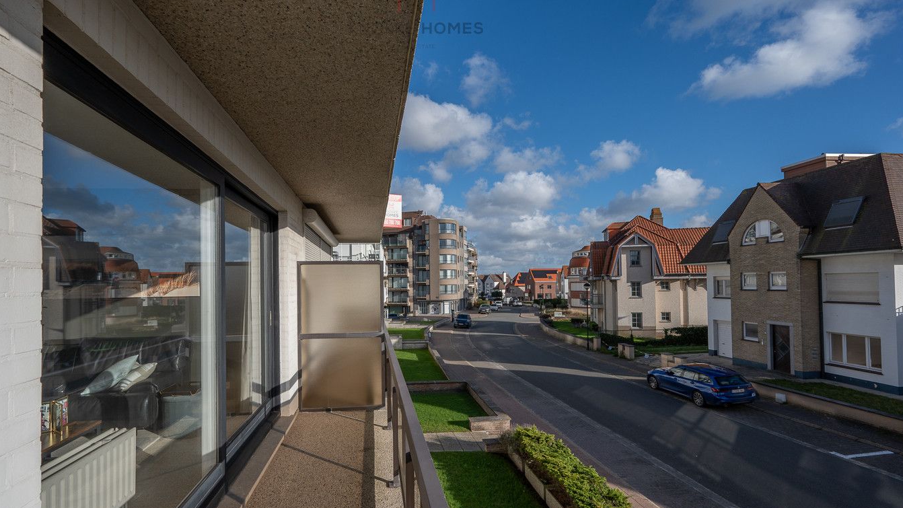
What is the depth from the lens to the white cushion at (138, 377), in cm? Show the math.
Edge pixels: (115, 389), (156, 363)
Actual span across the view ≈ 28.0 cm
Span in pixels = √((156 - 115)² + (389 - 363)²) = 49 px
Focal length ≈ 440 px
Depth = focal length × actual span / span in pixels = 440 × 28.0 / 49 = 251.4 cm
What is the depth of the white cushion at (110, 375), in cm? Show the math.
Edge pixels: (81, 395), (139, 356)
Actual span across the view ≈ 35.6 cm
Span in pixels = √((139 - 81)² + (395 - 356)²) = 70 px
Depth = focal length × actual span / span in pixels = 440 × 35.6 / 70 = 223.8 cm
